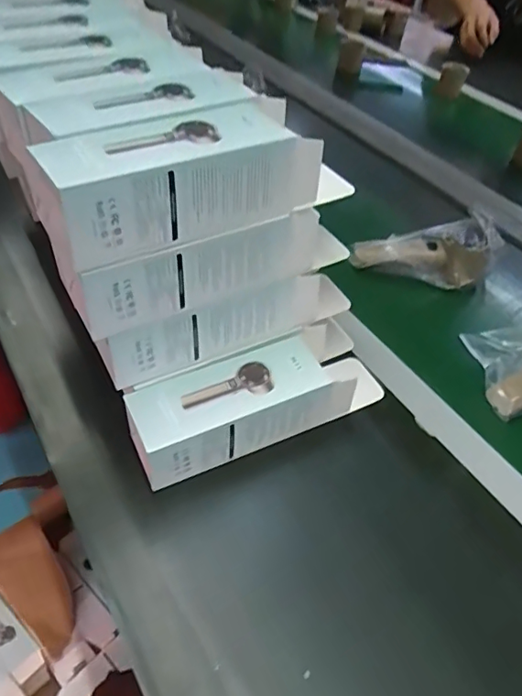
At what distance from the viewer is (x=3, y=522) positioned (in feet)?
3.395

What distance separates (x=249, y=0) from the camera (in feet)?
6.147

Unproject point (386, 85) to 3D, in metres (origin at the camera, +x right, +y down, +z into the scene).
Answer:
(0.291, -0.611, 1.237)

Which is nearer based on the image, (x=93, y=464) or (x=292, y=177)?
(x=292, y=177)

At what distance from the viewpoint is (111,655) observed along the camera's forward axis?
944 millimetres

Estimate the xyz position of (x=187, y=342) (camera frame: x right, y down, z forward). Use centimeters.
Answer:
(-5.9, -0.4, 42.3)

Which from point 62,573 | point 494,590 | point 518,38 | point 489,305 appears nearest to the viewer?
point 494,590

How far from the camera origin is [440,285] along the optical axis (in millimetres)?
633

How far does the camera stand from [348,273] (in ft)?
2.124

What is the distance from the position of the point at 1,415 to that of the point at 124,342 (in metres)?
1.081

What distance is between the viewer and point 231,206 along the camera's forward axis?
1.188 ft

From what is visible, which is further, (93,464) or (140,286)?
(93,464)

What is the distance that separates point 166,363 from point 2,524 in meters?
0.813

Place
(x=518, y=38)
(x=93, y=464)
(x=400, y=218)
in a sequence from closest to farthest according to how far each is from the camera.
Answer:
(x=93, y=464) < (x=400, y=218) < (x=518, y=38)

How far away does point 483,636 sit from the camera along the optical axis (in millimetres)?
397

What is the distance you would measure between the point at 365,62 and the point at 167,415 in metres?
1.094

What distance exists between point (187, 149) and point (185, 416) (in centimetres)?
19.2

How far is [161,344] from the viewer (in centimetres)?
40.9

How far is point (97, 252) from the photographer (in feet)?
1.059

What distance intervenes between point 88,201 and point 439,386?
0.477m

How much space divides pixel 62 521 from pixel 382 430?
2.534 ft

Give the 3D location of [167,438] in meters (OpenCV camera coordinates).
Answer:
(-0.069, 0.067, 0.392)
